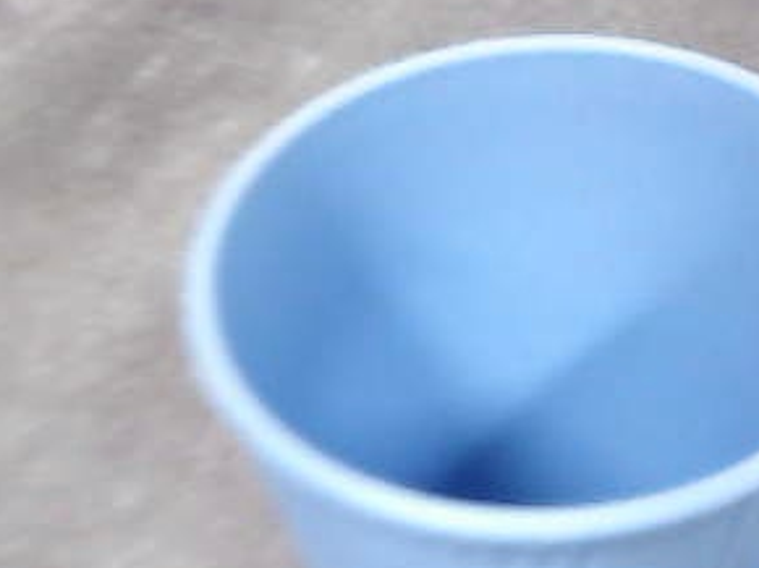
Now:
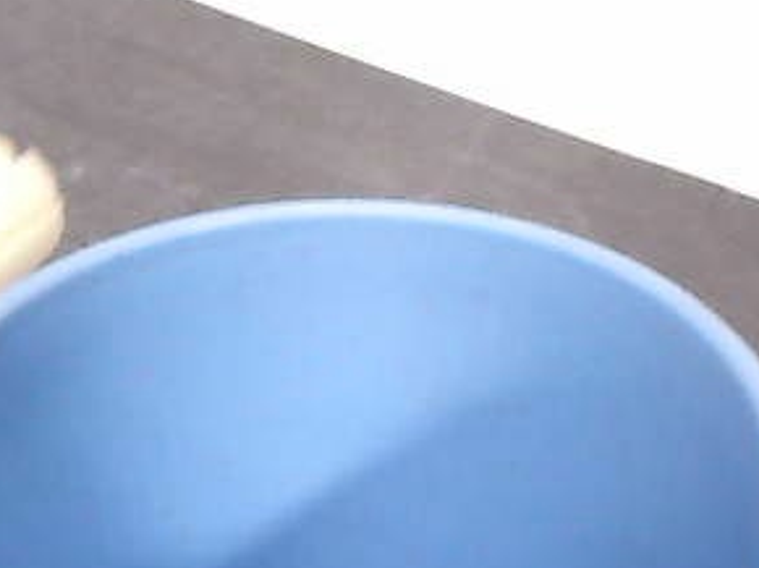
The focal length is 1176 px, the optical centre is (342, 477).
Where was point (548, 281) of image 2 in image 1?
moved
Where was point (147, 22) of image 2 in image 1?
out of view
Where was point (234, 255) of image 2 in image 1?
moved
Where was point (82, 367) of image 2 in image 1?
moved
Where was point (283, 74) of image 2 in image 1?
out of view
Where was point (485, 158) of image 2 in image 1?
out of view
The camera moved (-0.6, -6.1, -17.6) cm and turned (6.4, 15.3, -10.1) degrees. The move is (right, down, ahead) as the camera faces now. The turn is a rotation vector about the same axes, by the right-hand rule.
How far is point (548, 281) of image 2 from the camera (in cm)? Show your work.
Match in image 1: it moved, so can't triangulate
Estimated depth: about 11.3 cm
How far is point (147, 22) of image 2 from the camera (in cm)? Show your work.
Match in image 1: out of view, so can't triangulate
Estimated depth: about 77.2 cm
